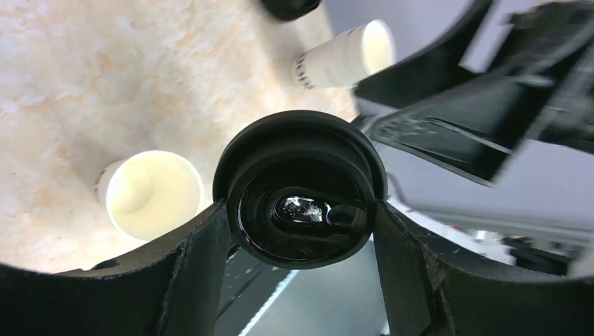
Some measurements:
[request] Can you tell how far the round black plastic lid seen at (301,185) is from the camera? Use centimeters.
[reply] 13.9 cm
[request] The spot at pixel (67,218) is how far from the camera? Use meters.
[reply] 0.323 m
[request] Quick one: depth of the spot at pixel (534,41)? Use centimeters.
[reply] 16.0 cm
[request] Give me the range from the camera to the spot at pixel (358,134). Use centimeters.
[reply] 14.1 cm
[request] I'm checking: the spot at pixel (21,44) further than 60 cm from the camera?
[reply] no
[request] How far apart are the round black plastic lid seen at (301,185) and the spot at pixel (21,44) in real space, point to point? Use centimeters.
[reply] 33.9 cm
